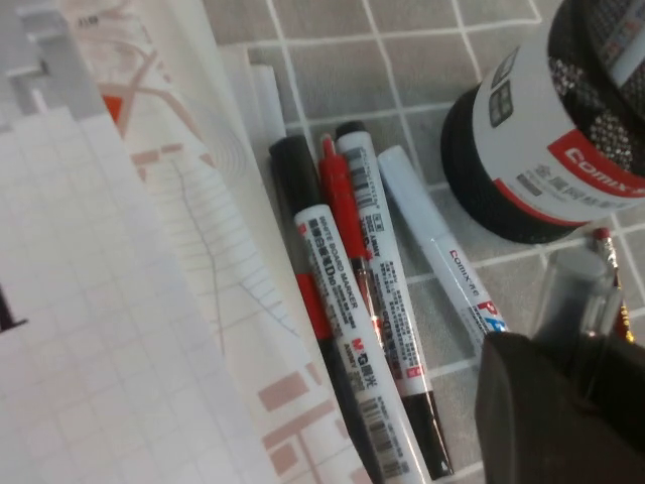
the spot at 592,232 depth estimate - 29cm
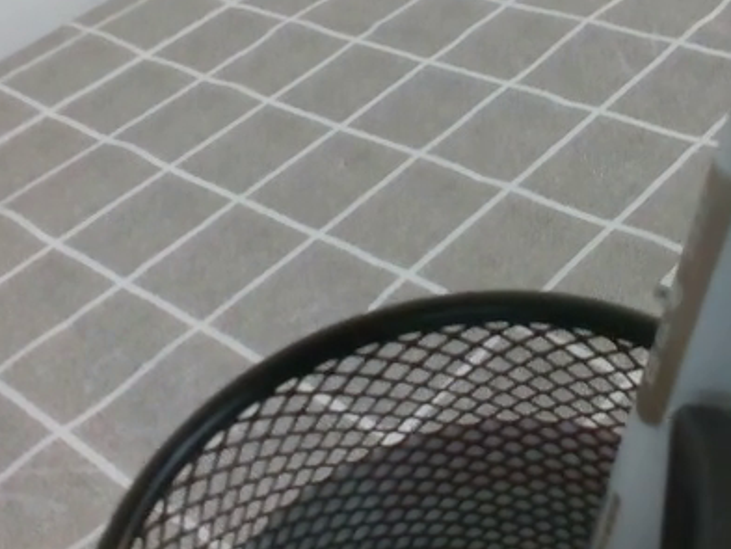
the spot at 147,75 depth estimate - 45cm
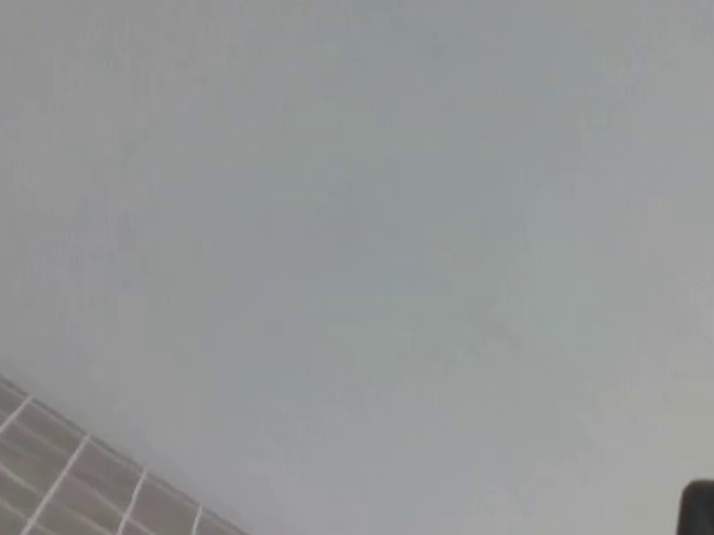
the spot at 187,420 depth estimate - 74cm
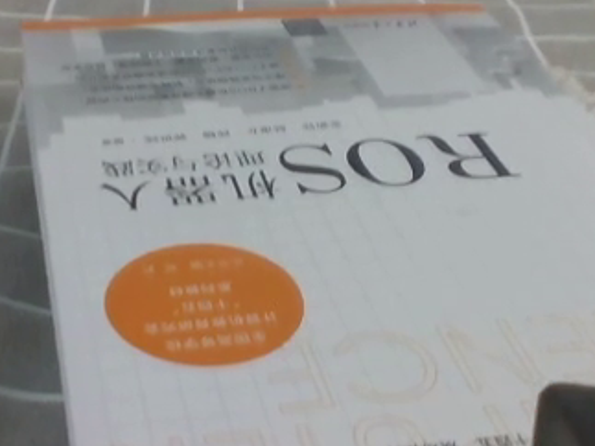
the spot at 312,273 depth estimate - 30cm
